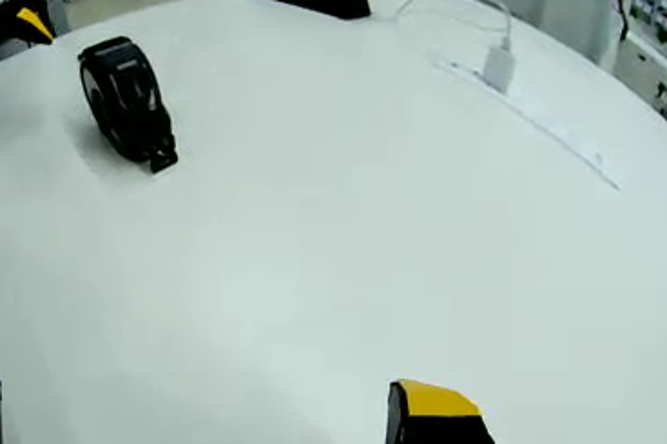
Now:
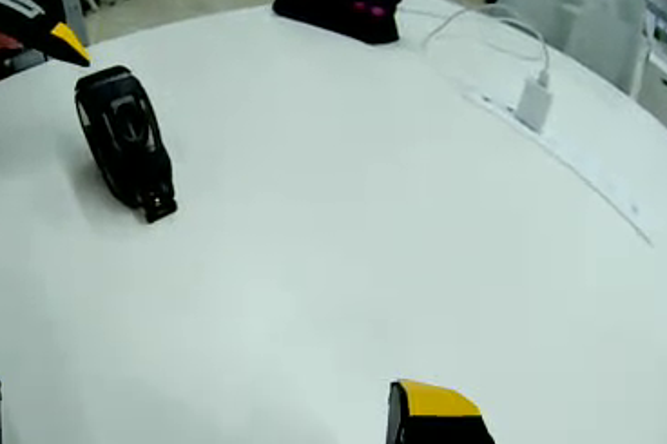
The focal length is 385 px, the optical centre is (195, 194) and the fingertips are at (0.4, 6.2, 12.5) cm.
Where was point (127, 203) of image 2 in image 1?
[131, 158]
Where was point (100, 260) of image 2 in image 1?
[110, 207]
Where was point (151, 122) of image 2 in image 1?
[152, 83]
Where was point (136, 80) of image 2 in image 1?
[138, 48]
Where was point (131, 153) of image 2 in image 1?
[135, 111]
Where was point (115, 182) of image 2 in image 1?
[120, 138]
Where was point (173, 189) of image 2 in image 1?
[174, 141]
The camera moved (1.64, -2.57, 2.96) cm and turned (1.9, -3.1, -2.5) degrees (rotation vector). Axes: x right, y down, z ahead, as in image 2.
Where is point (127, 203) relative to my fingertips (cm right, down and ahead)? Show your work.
In image 1: (131, 158)
Lens distortion: small
Without the rotation = (131, 158) rotated by (-1.9, 3.1, 2.5) degrees = (154, 169)
Parallax in y = 169 - 203 = -34 px
Pixels from centre = 169 - 194 = -25 px
Depth = (focal length * move down - pixels from centre * move ahead) / parallax = (385 * (-2.57) - (-25) * 2.96) / (-34) = (-989.45 - (-74)) / (-34) = -915.45 / (-34) = 26.9 cm
Right of the camera = (x - centre x) * depth / focal length = (127 - 195) * 26.9 / 385 = -4.8 cm
Down from the camera = (y - centre y) * depth / focal length = (203 - 194) * 26.9 / 385 = 0.6 cm
From the fingertips = (right, down, depth) - fingertips = (-4.8, 0.6, 26.9) - (0.4, 6.2, 12.5) = (-5.2, -5.6, 14.4) cm
Would closing now pinch that exact spot? no
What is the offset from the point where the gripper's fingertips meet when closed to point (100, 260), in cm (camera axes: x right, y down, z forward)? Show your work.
In image 1: (110, 207)
Lens distortion: small
Without the rotation = (110, 207) rotated by (-1.9, 3.1, 2.5) degrees = (131, 216)
Parallax in y = 216 - 260 = -44 px
Pixels from centre = 216 - 194 = 22 px
Depth = (focal length * move down - pixels from centre * move ahead) / parallax = (385 * (-2.57) - 22 * 2.96) / (-44) = (-989.45 - 65.12) / (-44) = -1054.57 / (-44) = 24.0 cm
Right of the camera ~ -6.1 cm
Down from the camera ~ 4.2 cm
From the fingertips = (right, down, depth) - fingertips = (-6.1, 4.2, 24.0) - (0.4, 6.2, 12.5) = (-6.5, -2.0, 11.5) cm
Would closing now pinch that exact spot? no
